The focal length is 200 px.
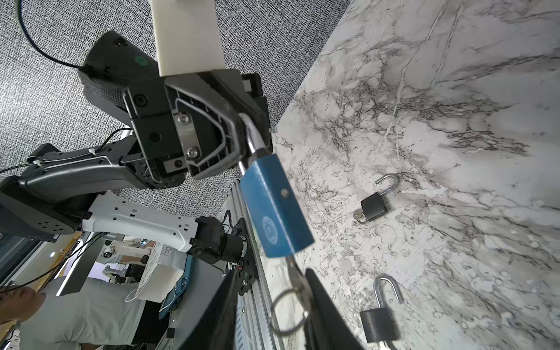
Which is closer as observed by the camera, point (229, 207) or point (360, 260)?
point (360, 260)

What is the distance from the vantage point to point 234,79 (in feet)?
0.390

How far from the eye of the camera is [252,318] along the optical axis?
15.77 inches

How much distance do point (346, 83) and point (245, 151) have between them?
1.485ft

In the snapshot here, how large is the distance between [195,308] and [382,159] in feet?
2.259

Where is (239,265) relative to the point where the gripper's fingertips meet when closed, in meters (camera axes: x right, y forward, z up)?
(-0.081, 0.403, -0.181)

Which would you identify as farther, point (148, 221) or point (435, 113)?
point (148, 221)

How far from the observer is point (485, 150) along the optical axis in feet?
0.693

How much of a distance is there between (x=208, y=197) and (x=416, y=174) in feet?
2.353

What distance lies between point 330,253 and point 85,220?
423 millimetres

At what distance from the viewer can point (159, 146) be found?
13.8cm

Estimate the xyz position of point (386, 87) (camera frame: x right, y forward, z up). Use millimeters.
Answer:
(209, 355, 138)

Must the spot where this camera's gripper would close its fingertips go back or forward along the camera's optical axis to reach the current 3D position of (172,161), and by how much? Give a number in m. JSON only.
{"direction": "forward", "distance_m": 0.055}

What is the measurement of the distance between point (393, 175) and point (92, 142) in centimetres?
80.8

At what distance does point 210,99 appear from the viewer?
3.77 inches

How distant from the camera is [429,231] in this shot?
0.732ft

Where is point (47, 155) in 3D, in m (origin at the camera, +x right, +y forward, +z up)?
(-0.334, 0.291, 0.017)

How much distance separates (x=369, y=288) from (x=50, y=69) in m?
0.852

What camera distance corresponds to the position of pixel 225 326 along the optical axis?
0.069 m

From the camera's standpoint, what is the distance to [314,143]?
466 mm

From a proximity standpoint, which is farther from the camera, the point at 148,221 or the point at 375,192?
the point at 148,221

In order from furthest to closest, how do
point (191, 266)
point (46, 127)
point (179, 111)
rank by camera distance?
1. point (191, 266)
2. point (46, 127)
3. point (179, 111)

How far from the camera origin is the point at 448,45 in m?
0.291

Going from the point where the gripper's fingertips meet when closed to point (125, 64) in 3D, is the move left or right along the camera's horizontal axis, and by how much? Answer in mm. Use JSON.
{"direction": "left", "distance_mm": 129}

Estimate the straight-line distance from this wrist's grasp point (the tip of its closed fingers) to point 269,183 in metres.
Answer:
0.050

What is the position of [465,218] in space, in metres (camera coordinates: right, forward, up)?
(0.202, 0.203, -0.050)

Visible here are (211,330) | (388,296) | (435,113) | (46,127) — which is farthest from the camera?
(46,127)
